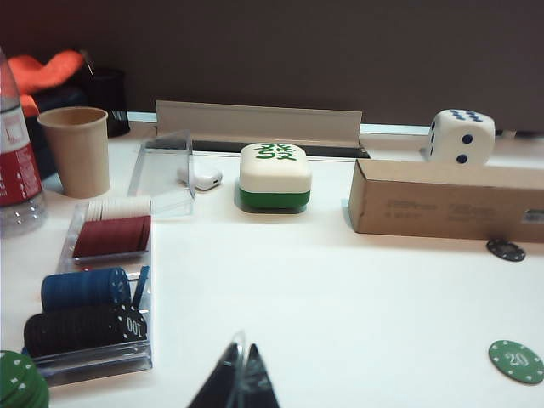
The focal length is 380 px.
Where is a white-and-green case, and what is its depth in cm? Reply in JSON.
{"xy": [274, 178], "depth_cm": 44.3}
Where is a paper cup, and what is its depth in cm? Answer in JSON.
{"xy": [77, 150], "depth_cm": 44.3}
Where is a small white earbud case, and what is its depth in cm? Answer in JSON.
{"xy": [202, 178], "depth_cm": 50.4}
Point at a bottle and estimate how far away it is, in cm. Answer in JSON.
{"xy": [17, 162], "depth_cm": 37.1}
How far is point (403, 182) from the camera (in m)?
0.412
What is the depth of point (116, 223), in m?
0.371
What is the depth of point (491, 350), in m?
0.298
